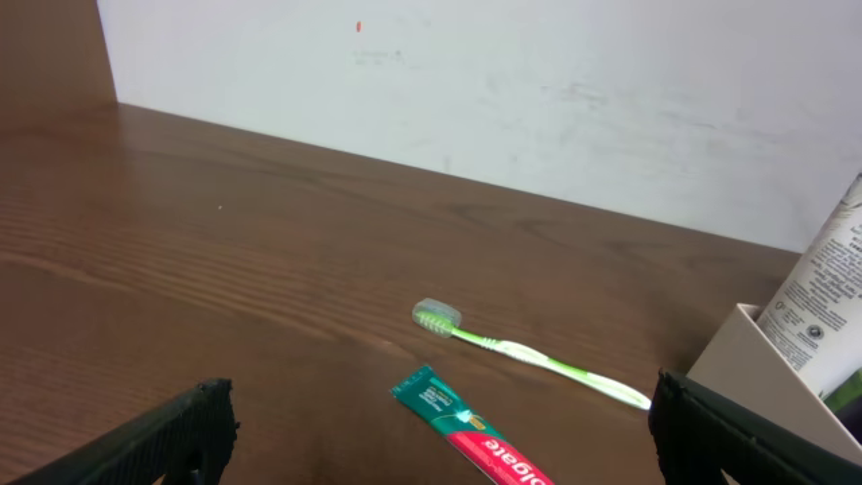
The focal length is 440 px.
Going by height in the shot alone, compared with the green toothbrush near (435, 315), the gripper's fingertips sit lower.
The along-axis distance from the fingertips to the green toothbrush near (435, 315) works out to 22.1 cm.
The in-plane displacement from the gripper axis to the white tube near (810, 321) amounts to 21.2 cm right and 7.4 cm down.
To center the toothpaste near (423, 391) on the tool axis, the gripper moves 0.6 cm left and 14.4 cm down.
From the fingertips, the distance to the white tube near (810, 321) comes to 25.9 cm.
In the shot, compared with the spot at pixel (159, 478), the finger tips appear higher.
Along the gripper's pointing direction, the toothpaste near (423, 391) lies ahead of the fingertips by 14.7 cm.
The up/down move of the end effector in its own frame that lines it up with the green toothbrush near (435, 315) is 13.6 cm down.
